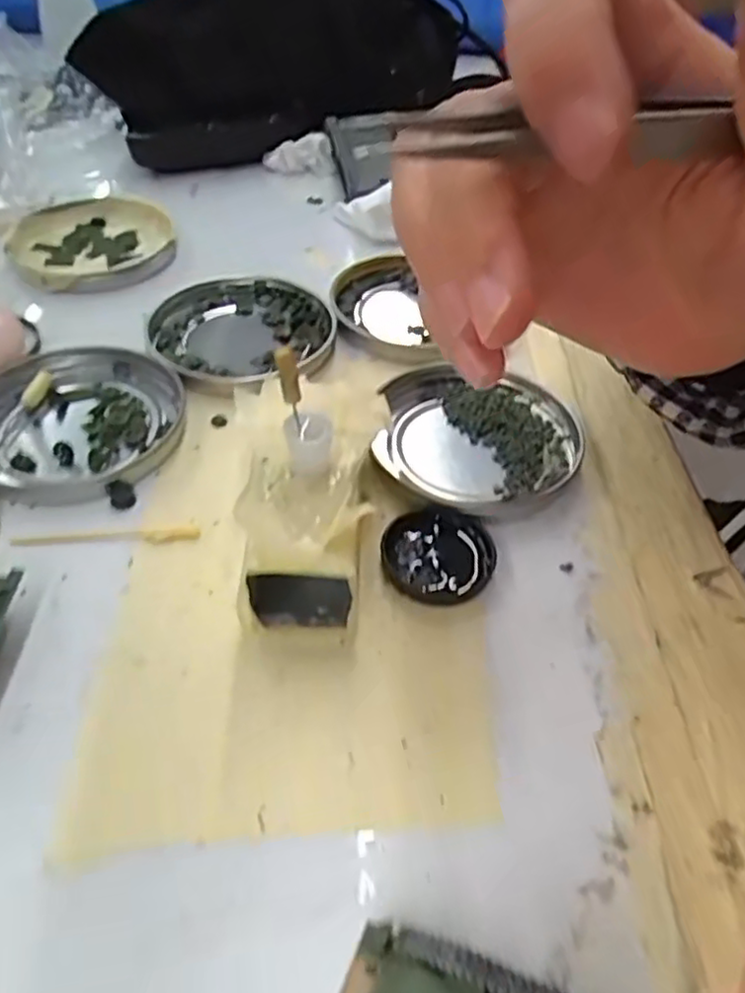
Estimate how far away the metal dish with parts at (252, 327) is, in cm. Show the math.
Opposite edges: (150, 350), (331, 312)
Real size ≈ 8.0 cm
Size in the image = √((331 - 150)² + (350 - 312)²) = 185 px
Focal length ≈ 700 px
Depth = focal length × real size / size in the image = 700 × 8.0 / 185 = 30.3 cm
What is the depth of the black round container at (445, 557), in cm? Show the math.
Opposite edges: (380, 555), (497, 555)
Real size ≈ 3.7 cm
Size in the image = 497 - 380 = 117 px
Depth = focal length × real size / size in the image = 700 × 3.7 / 117 = 22.1 cm
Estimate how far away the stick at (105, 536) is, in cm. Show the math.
Opposite edges: (10, 545), (200, 534)
Real size ≈ 6.1 cm
Size in the image = √((200 - 10)² + (545 - 534)²) = 190 px
Depth = focal length × real size / size in the image = 700 × 6.1 / 190 = 22.5 cm
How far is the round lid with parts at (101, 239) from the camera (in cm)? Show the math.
Opposite edges: (5, 255), (176, 236)
Real size ≈ 8.7 cm
Size in the image = √((176 - 5)² + (255 - 236)²) = 172 px
Depth = focal length × real size / size in the image = 700 × 8.7 / 172 = 35.4 cm
